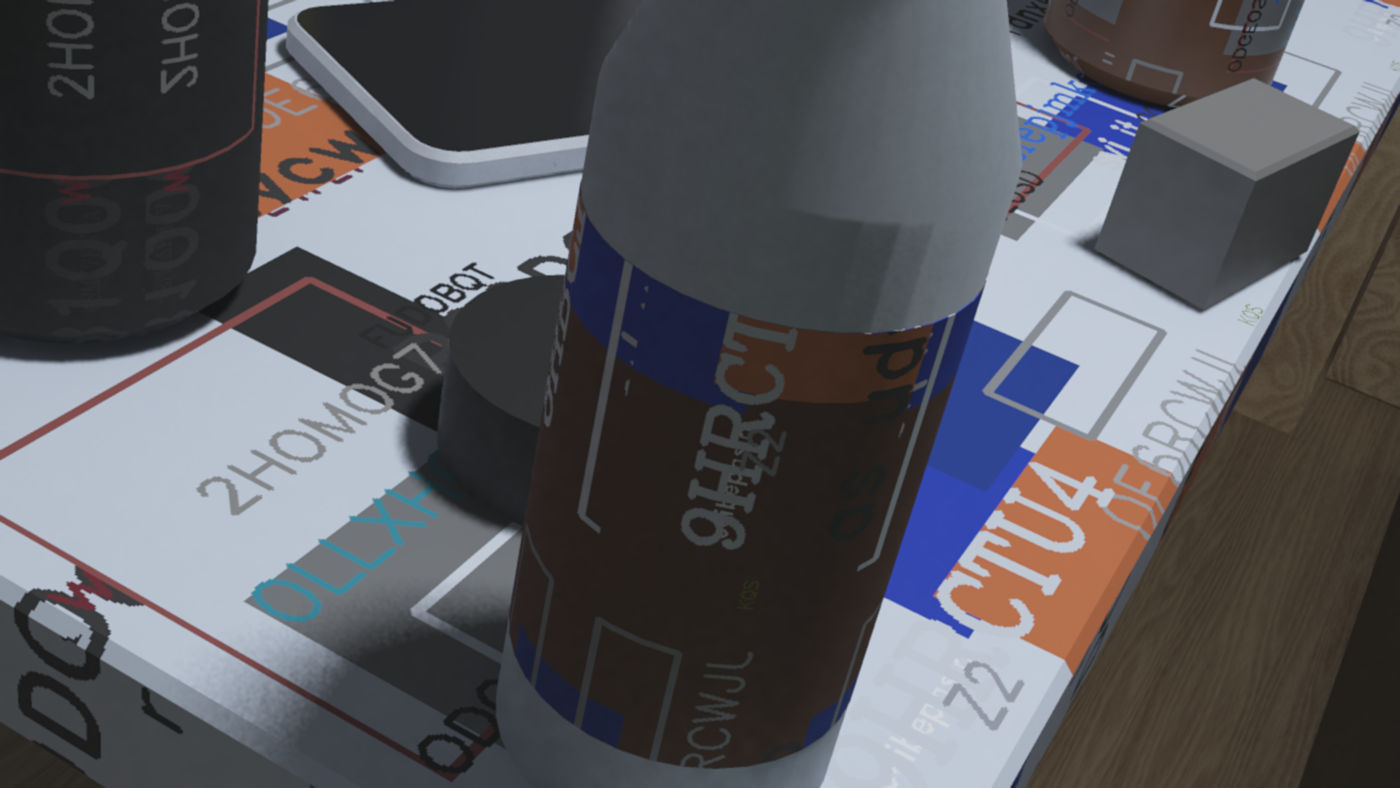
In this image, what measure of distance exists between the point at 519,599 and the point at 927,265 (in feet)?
0.242

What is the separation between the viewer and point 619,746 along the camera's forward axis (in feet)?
0.690

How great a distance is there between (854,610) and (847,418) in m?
0.032

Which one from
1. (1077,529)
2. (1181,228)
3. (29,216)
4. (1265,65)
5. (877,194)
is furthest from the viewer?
(1265,65)

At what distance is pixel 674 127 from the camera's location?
6.73 inches

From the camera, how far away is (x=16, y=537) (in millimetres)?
243

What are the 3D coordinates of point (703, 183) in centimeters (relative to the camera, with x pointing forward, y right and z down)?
(17.0, 0.0, -2.1)

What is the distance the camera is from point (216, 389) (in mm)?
280

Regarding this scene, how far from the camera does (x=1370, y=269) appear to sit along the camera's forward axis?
2.036m

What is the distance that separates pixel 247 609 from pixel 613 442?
7.7cm

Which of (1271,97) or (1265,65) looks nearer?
(1271,97)

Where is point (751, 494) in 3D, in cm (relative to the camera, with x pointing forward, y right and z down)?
(18.7, 0.6, 1.1)

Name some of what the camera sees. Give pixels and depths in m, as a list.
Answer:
- block [1224, 191]: 0.352 m

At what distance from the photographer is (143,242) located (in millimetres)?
271

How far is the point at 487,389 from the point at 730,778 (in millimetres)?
76

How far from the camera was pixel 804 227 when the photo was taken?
0.554ft

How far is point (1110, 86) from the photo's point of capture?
0.460 metres

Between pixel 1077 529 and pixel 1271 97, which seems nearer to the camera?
pixel 1077 529
